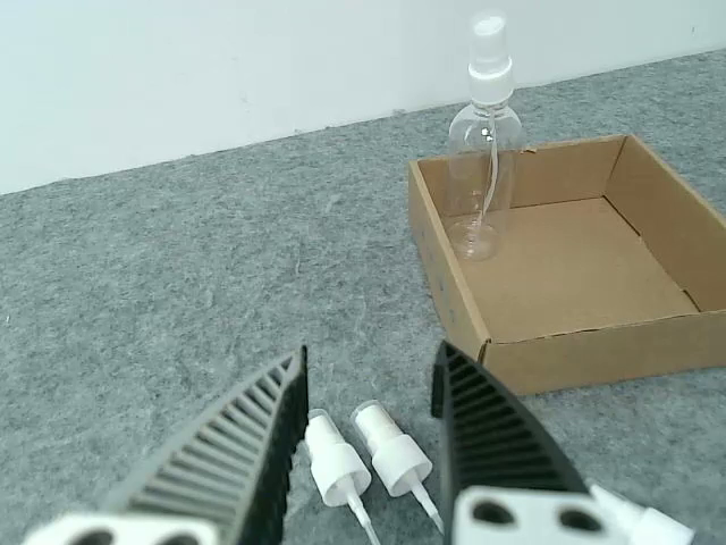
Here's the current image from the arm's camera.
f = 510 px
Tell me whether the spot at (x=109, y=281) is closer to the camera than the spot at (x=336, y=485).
No
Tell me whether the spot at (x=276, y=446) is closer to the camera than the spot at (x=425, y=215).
Yes
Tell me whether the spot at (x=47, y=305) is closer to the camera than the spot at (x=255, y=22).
Yes
